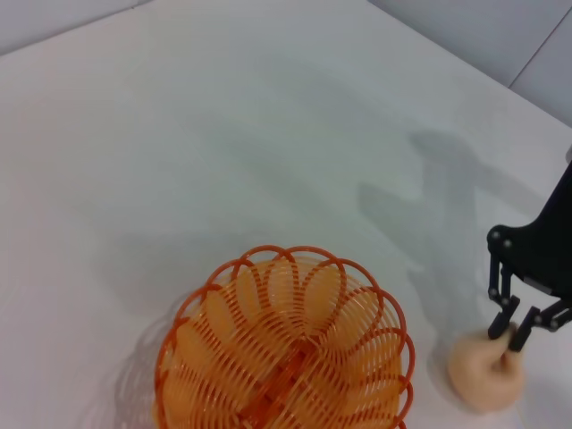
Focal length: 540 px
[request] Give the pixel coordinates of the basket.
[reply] (285, 351)
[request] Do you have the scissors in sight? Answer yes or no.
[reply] no
